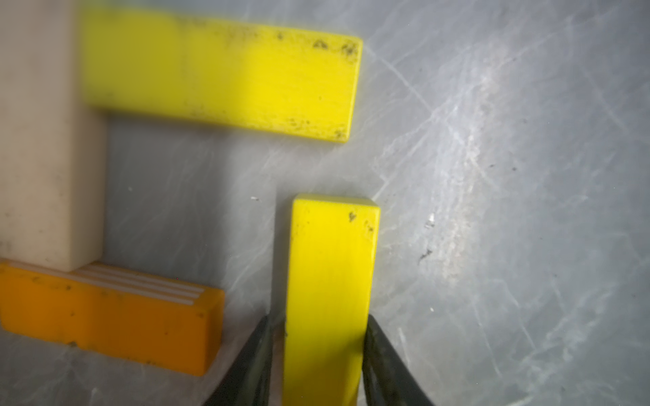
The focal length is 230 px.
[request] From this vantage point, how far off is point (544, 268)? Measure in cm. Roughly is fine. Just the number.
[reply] 9
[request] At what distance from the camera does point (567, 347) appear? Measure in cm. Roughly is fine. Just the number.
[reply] 9
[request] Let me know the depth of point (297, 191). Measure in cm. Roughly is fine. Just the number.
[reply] 9
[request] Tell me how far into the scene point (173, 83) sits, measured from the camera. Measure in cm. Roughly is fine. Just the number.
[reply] 7
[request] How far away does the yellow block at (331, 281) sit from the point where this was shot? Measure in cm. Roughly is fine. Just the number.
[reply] 8
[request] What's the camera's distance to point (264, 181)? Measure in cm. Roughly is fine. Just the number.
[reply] 9
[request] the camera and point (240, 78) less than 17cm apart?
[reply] yes
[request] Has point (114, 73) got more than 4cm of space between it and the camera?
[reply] yes
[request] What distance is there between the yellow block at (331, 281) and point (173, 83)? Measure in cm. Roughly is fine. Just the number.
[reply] 8
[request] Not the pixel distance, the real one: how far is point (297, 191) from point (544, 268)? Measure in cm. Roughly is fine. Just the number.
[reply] 10
